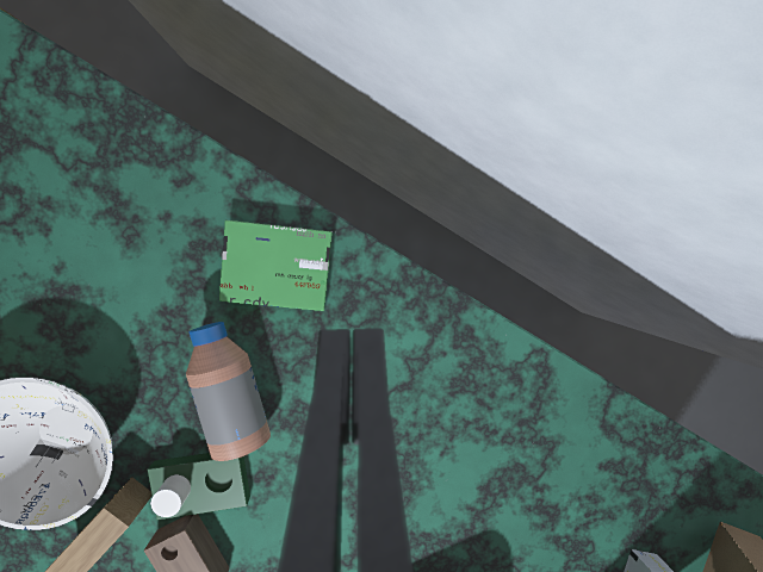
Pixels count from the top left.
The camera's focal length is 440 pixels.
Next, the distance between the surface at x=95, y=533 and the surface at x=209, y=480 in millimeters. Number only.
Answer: 97
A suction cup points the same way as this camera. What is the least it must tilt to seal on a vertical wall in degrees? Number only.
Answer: 83
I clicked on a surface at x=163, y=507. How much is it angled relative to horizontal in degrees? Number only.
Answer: 0
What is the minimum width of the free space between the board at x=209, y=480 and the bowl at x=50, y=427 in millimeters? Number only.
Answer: 35
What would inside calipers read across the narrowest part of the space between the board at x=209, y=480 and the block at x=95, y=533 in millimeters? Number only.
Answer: 7
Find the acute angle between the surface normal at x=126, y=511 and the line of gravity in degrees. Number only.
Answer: 90
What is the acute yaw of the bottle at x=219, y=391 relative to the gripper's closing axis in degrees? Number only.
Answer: 77
